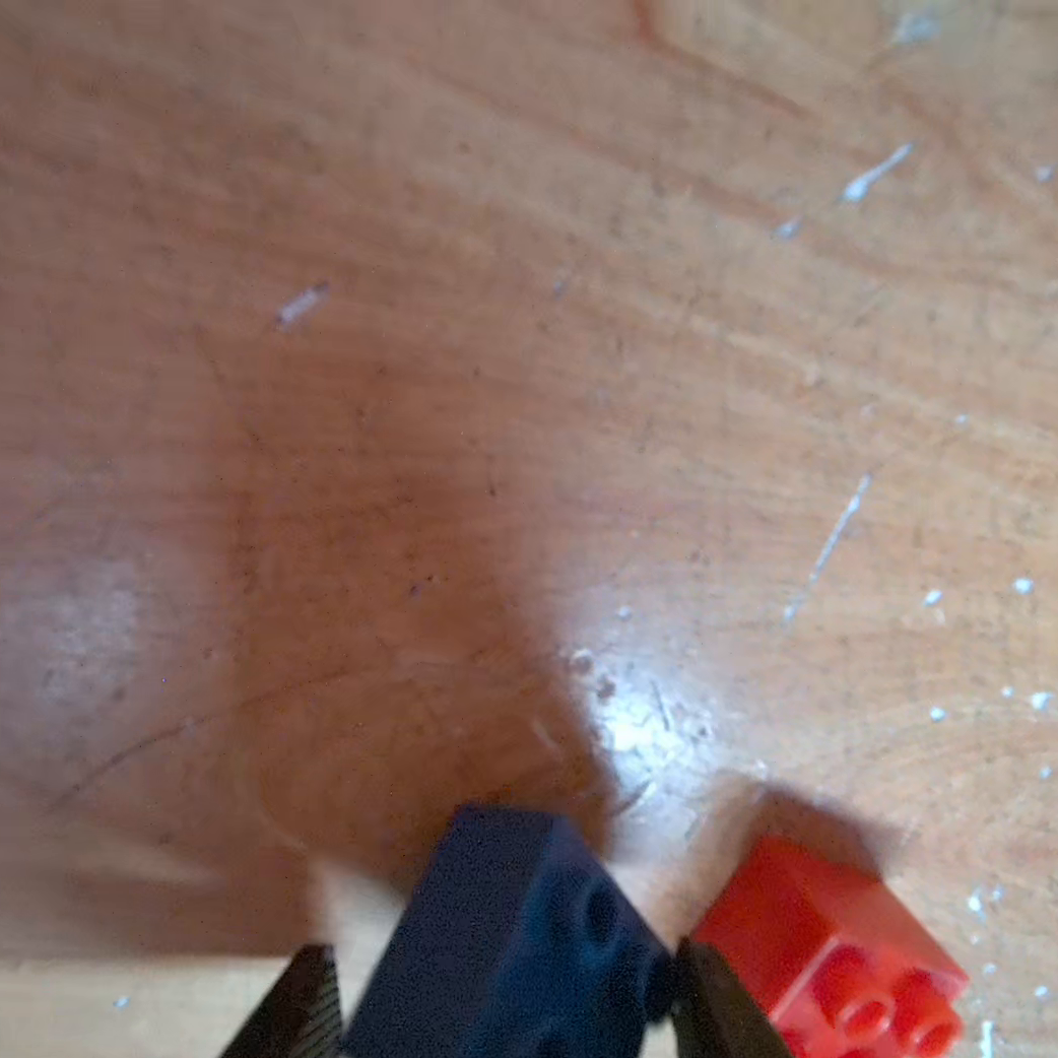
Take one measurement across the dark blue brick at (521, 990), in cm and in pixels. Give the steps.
Physical span ≈ 3.4 cm
Opposite edges: (399, 925), (639, 1053)
Apparent span = √((639 − 399)² + (1053 − 925)²) = 272 px
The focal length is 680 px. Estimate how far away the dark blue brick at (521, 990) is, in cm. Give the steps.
Depth = focal length × physical span / apparent span = 680 × 3.4 / 272 = 8.5 cm
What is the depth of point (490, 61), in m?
0.067
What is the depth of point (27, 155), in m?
0.062
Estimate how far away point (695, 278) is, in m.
0.078
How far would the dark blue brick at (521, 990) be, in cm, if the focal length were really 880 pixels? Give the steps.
Depth = focal length × physical span / apparent span = 880 × 3.4 / 272 = 11.0 cm
